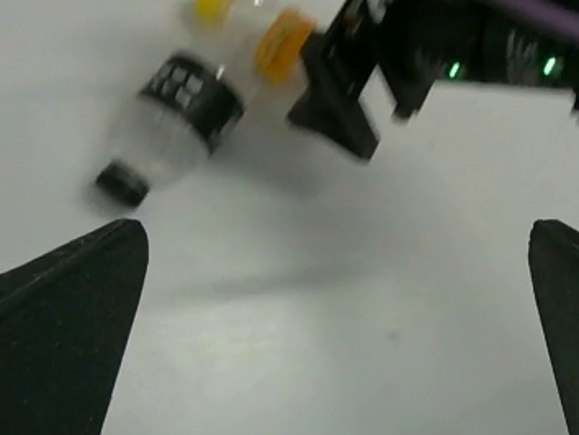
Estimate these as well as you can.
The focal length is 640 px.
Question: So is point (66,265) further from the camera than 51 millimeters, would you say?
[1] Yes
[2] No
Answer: 1

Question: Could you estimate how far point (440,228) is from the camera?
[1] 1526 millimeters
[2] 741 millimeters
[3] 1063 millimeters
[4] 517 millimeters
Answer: 4

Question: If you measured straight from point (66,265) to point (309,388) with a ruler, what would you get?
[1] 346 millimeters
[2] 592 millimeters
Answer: 1

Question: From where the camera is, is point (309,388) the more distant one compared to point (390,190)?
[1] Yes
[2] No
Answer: 2

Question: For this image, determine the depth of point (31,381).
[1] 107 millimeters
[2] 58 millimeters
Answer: 1

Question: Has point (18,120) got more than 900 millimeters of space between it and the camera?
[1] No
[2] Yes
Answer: 1

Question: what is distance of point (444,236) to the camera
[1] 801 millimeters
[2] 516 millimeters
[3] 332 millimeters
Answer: 2

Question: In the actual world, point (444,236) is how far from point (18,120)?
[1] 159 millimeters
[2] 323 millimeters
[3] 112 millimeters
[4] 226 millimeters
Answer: 2

